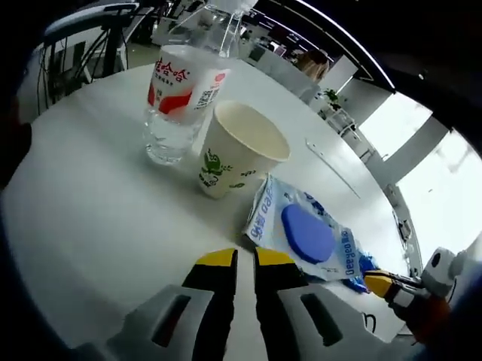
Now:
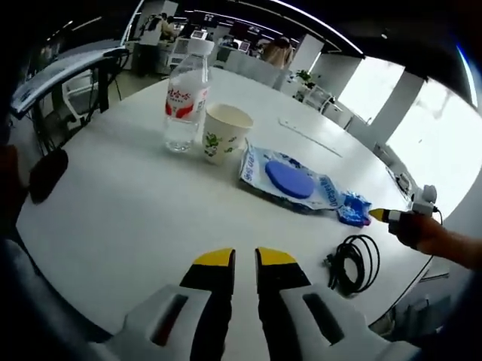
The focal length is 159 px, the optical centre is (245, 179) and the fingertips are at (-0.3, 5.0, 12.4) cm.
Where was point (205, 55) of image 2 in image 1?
[234, 14]
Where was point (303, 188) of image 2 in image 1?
[322, 248]
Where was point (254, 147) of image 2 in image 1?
[275, 180]
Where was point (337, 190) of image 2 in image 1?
[356, 252]
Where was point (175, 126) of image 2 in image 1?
[159, 126]
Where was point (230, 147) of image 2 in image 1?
[240, 182]
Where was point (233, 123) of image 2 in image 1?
[257, 150]
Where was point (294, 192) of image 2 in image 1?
[310, 256]
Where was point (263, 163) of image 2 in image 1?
[280, 206]
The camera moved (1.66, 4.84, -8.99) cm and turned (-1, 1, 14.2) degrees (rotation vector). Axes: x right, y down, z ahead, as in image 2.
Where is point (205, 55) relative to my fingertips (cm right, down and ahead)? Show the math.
Match in image 1: (234, 14)
Lens distortion: too large to triangulate
Estimated depth: about 14.9 cm
Right of the camera: about -5.1 cm
Down from the camera: about -15.4 cm
From the fingertips = (right, down, depth) - fingertips = (-5.1, -15.4, 14.9) - (-0.3, 5.0, 12.4) = (-4.8, -20.4, 2.5) cm
Between the fingers? no
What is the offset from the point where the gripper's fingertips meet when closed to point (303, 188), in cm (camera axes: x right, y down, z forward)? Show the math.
Match in image 1: (322, 248)
Lens distortion: too large to triangulate
Estimated depth: about 28.2 cm
Right of the camera: about 10.8 cm
Down from the camera: about 1.7 cm
From the fingertips = (right, down, depth) - fingertips = (10.8, 1.7, 28.2) - (-0.3, 5.0, 12.4) = (11.1, -3.3, 15.8) cm
Between the fingers? no
